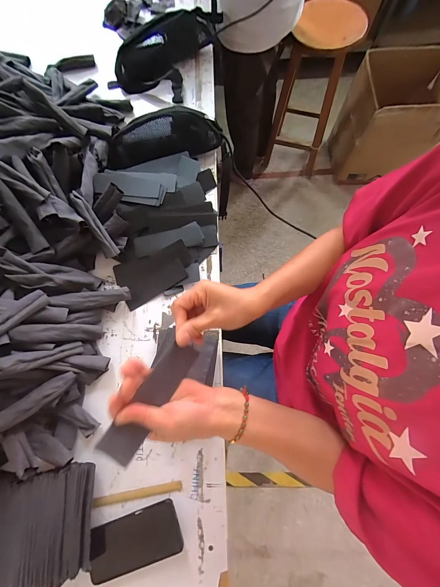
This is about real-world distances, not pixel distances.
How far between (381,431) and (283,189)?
4.945 ft

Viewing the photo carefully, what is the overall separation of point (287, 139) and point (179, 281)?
1.627 meters

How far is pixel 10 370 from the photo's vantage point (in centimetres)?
40.0

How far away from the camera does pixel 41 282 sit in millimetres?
487

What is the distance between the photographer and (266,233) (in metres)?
1.462

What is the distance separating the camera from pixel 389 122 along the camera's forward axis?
1.128 metres

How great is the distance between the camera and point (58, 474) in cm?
42.5

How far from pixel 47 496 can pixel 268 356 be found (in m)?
0.511

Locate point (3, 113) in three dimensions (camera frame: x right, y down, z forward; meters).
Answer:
(-0.454, -0.376, 0.531)

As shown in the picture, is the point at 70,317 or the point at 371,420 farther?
the point at 70,317

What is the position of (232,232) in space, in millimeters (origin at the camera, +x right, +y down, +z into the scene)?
(70, -348, 1466)

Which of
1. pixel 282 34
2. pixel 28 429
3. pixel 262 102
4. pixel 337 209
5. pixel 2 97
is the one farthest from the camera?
pixel 337 209

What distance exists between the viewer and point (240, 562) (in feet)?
3.321

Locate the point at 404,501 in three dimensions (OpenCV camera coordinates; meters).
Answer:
(0.172, 0.195, 0.236)

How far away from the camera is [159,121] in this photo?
590 millimetres

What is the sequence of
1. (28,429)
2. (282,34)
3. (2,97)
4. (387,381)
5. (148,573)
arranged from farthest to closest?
1. (282,34)
2. (2,97)
3. (28,429)
4. (148,573)
5. (387,381)

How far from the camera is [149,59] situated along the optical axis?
2.356 ft

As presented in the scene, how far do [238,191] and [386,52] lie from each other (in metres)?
0.848

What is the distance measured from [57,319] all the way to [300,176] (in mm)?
1537

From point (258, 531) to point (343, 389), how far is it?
3.863ft

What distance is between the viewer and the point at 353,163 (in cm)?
133.5

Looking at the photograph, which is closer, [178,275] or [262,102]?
[178,275]

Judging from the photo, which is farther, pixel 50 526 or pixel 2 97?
pixel 2 97
